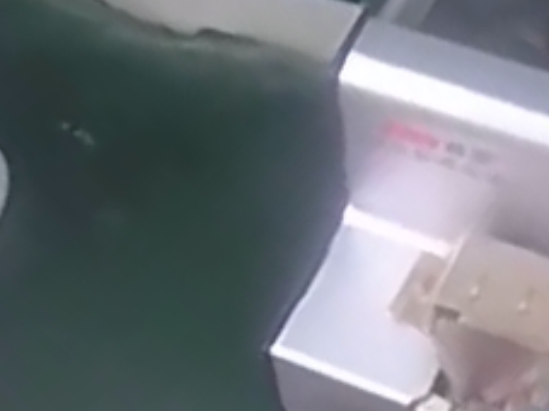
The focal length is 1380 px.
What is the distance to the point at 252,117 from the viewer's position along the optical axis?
0.561m

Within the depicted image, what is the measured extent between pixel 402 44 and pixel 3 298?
0.670 feet

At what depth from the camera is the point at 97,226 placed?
543mm

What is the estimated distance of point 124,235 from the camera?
545 mm

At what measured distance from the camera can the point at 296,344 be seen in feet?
1.363

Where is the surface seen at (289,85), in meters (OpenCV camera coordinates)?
(0.006, -0.048, 0.558)

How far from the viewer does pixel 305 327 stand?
41.9 centimetres

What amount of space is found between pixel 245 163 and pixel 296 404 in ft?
0.497

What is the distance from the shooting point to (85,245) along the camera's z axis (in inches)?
21.25

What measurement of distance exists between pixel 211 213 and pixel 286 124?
0.047 meters

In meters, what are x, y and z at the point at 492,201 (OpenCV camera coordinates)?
(0.062, -0.001, 0.393)

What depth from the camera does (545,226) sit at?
39.5 centimetres

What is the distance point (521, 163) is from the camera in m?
0.381

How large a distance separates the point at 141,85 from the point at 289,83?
0.059 metres

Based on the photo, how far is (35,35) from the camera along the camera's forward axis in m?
0.571

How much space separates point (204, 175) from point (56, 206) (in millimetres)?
58

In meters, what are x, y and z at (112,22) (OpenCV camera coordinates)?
(-0.065, -0.074, 0.567)
